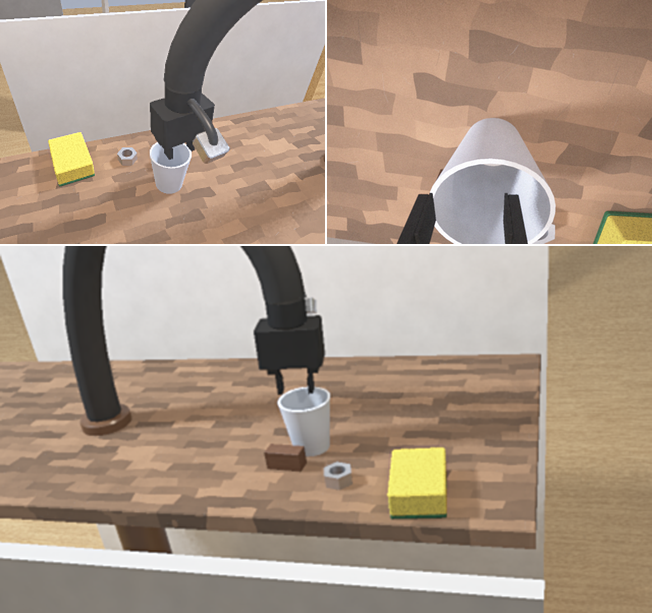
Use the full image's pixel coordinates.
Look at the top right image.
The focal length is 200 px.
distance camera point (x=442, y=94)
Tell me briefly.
Around 7.4in.

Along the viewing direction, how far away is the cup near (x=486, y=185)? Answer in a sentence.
Its depth is about 7.6in.

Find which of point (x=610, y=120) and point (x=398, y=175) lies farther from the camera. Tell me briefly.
Point (x=398, y=175), I'd say.

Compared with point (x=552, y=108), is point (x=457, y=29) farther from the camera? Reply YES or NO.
NO

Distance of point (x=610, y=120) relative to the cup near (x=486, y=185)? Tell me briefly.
5.2in or so.

